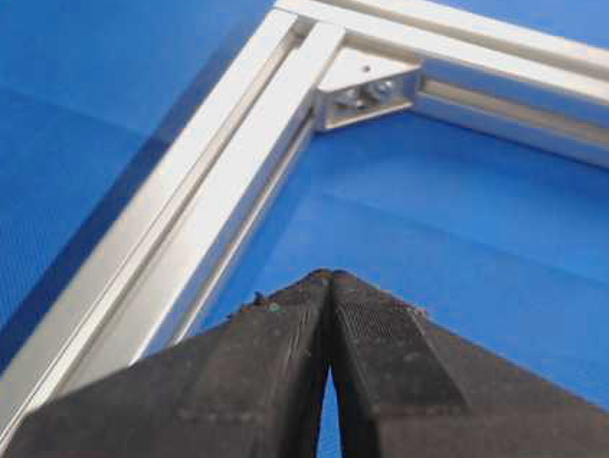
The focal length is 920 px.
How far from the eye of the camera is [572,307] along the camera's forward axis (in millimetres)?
287

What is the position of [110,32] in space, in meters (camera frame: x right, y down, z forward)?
(-0.078, -0.079, 0.373)

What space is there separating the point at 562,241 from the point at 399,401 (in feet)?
0.79

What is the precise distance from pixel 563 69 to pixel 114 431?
0.29 metres

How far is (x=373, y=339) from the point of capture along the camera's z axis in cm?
10.5

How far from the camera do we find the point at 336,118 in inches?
13.13

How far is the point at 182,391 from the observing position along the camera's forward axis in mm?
84

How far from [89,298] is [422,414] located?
0.588 ft

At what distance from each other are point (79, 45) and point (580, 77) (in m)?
0.19

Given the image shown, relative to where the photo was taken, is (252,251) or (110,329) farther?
(252,251)

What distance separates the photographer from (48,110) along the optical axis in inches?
13.31

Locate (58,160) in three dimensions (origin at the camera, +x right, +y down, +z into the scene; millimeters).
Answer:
(-85, -24, 320)

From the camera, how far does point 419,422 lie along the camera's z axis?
7.5cm

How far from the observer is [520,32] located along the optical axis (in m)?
0.34

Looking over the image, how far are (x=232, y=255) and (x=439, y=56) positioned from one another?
0.362 feet

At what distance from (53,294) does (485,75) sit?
16.7 centimetres

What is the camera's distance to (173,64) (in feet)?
1.18

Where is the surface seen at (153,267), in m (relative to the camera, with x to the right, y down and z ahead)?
(-0.043, 0.011, 0.260)

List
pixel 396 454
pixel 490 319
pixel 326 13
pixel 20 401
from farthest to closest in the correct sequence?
1. pixel 326 13
2. pixel 490 319
3. pixel 20 401
4. pixel 396 454

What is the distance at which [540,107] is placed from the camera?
33.1 centimetres

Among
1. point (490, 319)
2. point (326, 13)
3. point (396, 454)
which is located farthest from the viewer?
point (326, 13)

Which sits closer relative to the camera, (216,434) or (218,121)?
(216,434)

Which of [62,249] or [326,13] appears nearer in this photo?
[62,249]
